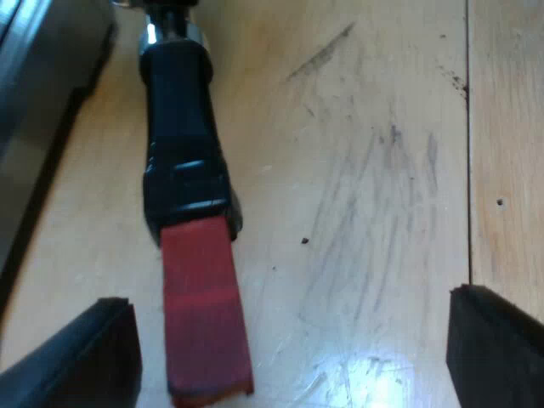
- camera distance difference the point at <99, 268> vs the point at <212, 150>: 13.4 centimeters
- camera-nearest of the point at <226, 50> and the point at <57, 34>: the point at <57, 34>
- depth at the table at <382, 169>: 30.7 centimeters
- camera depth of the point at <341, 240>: 28.8 centimeters
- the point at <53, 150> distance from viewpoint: 32.2 centimeters
